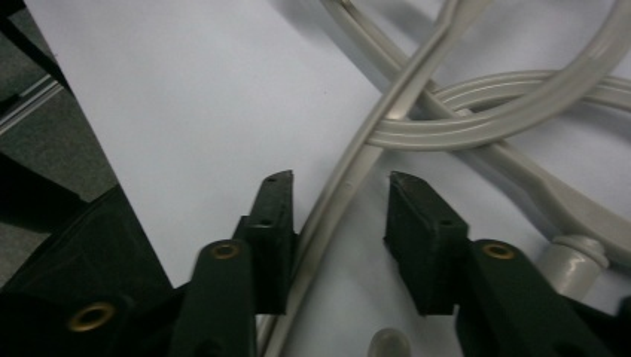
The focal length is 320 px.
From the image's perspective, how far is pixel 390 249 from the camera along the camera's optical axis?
102 millimetres

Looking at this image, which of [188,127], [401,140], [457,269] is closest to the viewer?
[457,269]

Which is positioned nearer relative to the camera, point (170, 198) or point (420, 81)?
point (420, 81)

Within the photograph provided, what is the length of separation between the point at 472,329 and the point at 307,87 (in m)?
0.102

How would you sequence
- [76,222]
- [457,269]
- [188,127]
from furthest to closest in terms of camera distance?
1. [76,222]
2. [188,127]
3. [457,269]

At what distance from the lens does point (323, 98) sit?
0.421 feet

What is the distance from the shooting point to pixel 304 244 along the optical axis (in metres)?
0.093

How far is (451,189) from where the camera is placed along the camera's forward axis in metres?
0.110

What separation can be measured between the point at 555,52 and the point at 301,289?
0.406 ft

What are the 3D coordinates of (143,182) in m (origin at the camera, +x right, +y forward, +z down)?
(-0.070, 0.132, 0.002)

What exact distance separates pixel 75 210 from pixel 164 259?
365 millimetres

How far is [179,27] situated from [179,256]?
0.107m

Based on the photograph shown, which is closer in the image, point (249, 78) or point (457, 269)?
point (457, 269)

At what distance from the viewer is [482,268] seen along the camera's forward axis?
0.059m

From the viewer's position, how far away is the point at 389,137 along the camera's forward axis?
89mm

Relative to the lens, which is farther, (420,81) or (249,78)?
(249,78)

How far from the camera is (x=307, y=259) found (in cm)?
9.7

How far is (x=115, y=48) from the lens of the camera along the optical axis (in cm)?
15.7

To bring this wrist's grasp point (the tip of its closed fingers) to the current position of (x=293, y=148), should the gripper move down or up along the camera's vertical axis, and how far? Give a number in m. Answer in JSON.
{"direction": "up", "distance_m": 0.018}

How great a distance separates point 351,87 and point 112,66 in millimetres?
116

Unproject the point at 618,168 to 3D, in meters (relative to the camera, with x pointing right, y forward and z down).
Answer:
(0.097, 0.103, -0.003)

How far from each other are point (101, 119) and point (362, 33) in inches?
4.74

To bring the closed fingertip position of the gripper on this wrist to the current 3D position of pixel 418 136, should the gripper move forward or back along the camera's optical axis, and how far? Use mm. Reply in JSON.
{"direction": "back", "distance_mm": 24}

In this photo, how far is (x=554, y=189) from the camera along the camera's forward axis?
98 millimetres

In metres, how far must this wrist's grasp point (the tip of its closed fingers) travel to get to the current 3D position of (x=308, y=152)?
0.022

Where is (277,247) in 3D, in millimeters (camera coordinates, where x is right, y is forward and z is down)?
(-8, 69, 15)

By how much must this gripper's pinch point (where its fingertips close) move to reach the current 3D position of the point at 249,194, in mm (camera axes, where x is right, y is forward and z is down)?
(-33, 9, -1)
